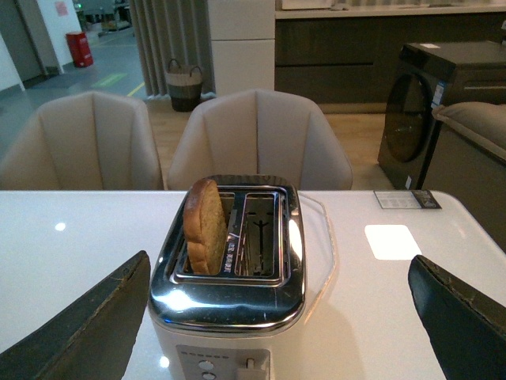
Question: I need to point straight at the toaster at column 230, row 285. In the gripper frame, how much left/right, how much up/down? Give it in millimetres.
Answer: 29 millimeters left, 147 millimeters down

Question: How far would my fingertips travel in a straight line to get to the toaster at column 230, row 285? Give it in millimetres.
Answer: 199 millimeters

